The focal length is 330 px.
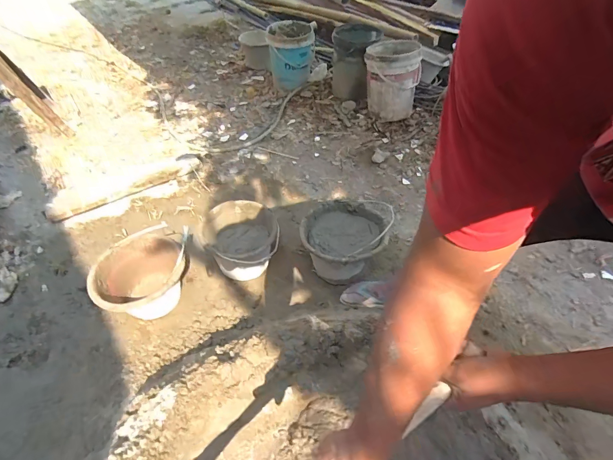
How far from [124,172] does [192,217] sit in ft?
2.142

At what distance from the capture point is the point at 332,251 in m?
1.148

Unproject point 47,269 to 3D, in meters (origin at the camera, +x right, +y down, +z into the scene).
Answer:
(-1.081, 0.164, 1.363)

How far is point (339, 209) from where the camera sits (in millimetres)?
1243

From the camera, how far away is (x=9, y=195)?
174.2cm

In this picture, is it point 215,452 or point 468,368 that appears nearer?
point 468,368

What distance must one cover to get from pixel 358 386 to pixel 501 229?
0.698 meters

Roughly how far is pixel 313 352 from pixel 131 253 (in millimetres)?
792

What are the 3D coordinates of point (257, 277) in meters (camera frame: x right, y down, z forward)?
(-0.189, 0.181, 1.255)

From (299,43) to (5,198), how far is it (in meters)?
1.872

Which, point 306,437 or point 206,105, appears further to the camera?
point 206,105

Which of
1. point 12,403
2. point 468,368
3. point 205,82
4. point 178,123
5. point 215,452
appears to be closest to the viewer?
point 468,368

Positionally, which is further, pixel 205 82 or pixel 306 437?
pixel 205 82

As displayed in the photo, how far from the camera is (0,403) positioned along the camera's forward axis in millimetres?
1045

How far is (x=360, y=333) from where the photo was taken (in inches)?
31.83

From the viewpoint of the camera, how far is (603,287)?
123.2 centimetres

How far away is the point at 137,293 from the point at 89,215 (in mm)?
602

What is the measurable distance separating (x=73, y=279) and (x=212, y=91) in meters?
1.719

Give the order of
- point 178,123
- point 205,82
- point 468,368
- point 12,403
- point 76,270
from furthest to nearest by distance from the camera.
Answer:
point 205,82
point 178,123
point 76,270
point 12,403
point 468,368

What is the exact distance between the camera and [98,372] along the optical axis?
1.076m

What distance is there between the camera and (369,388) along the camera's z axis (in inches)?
14.99

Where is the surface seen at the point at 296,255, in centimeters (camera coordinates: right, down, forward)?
(-4.1, 10.4, 133.5)

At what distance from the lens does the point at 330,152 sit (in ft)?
6.078
